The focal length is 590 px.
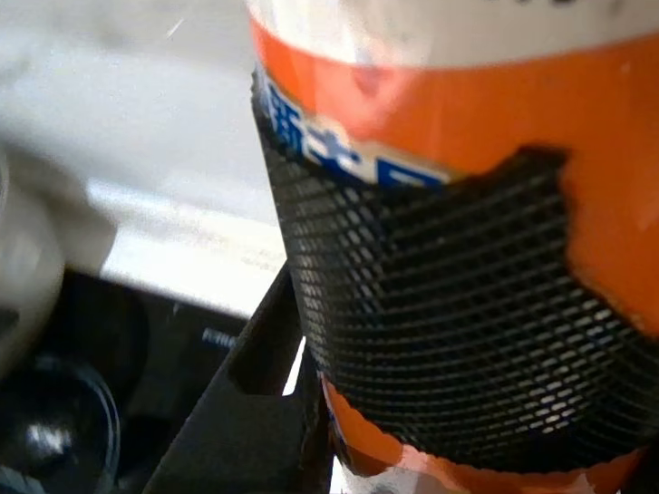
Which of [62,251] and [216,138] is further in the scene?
[62,251]

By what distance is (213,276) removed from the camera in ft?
1.846

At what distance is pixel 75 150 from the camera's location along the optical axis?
1.774 feet

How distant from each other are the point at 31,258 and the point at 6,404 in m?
0.123

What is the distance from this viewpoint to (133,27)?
397 mm

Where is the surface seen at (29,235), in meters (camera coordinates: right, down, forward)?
(-0.251, -0.010, 0.538)

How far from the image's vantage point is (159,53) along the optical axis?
16.03 inches

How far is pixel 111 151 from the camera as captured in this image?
52.3 cm

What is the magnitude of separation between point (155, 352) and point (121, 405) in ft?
0.164

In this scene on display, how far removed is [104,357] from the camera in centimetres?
53.9

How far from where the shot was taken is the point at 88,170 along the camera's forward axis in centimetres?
56.0

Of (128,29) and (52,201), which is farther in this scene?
(52,201)

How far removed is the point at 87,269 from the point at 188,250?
0.325ft

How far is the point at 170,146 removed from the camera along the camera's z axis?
0.484 metres

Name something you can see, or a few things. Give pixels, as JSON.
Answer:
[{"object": "orange-and-white detergent bottle", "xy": [558, 143]}, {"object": "black mesh sleeve", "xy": [468, 314]}]

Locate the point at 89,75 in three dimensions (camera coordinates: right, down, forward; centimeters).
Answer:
(-17.1, -12.4, 45.4)

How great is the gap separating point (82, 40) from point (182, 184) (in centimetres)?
13.6
